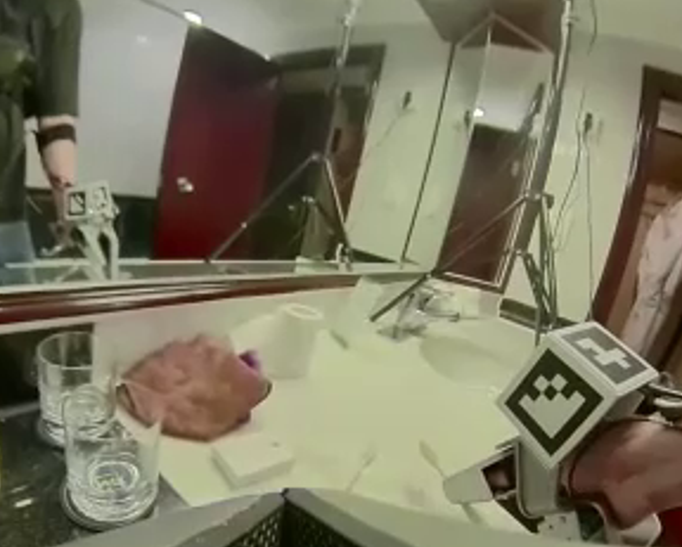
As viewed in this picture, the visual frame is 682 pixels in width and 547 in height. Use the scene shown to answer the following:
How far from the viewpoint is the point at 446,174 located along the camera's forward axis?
5.434 feet

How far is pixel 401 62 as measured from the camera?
67.92 inches

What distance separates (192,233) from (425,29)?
1636 millimetres

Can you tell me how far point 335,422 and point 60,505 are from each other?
33.2 cm

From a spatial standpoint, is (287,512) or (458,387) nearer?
(287,512)

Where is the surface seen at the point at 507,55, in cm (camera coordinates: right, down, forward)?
(80.7, -102.5, 154.2)

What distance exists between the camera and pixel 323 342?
724mm

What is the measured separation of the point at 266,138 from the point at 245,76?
0.40 metres

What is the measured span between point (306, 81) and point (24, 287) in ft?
7.31

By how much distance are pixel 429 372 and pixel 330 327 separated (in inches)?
9.17

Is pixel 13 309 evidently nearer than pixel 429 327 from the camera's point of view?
Yes

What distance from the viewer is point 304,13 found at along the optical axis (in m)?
1.93

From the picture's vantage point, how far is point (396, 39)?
1.73 m

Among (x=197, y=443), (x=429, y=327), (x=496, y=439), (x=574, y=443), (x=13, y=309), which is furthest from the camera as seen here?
(x=429, y=327)

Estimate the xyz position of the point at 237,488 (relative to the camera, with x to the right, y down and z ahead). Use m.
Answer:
(-0.090, 0.199, 0.285)

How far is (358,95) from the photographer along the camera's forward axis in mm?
1841

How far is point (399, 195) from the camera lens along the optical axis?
1741mm

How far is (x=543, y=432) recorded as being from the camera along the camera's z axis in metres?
0.21

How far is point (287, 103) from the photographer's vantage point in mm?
2192

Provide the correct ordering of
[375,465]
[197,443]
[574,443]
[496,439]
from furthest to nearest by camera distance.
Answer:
[496,439], [375,465], [197,443], [574,443]

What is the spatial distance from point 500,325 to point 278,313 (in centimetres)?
116.7

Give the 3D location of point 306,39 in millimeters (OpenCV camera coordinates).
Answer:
(-169, -1466, 2045)

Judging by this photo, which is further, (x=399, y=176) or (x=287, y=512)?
(x=399, y=176)
